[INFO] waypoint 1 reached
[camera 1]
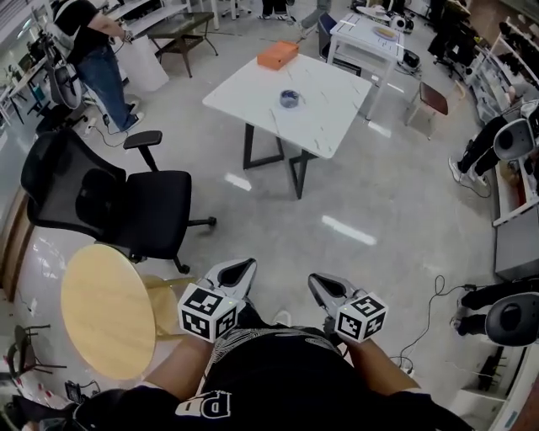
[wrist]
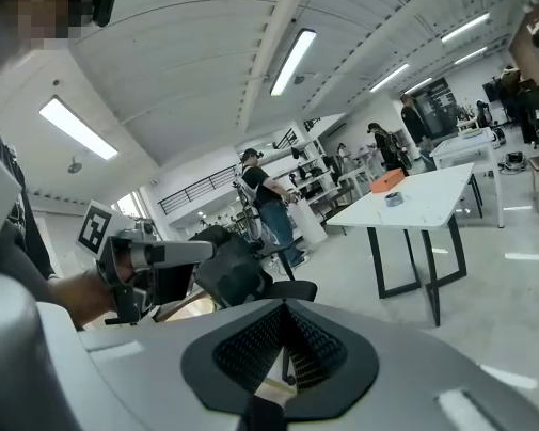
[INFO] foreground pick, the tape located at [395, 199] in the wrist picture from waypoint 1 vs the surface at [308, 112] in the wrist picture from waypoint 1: tape located at [395, 199] in the wrist picture from waypoint 1
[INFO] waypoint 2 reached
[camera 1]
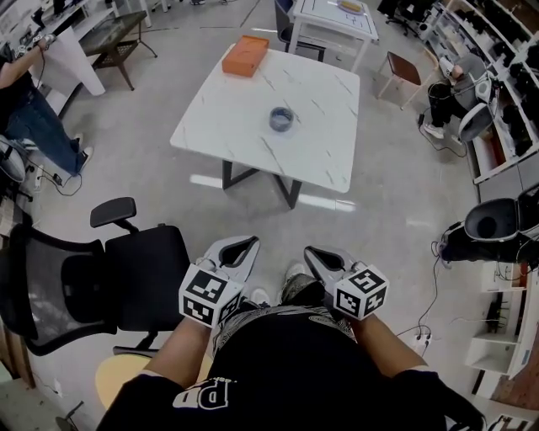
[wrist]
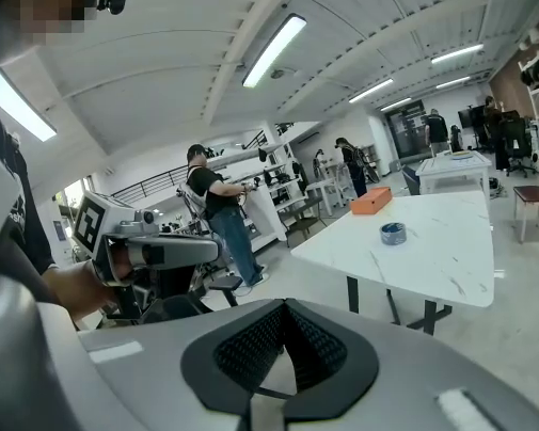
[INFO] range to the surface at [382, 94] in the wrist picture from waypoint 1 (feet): 12.3
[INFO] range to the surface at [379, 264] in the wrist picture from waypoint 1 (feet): 2.9
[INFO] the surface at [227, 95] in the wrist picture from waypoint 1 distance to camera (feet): 7.5
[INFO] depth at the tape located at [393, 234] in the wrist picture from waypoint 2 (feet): 1.4
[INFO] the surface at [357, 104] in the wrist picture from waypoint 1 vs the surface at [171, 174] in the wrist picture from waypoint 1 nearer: surface at [357, 104] in the wrist picture from waypoint 1
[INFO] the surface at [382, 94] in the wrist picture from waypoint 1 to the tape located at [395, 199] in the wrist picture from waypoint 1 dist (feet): 19.1
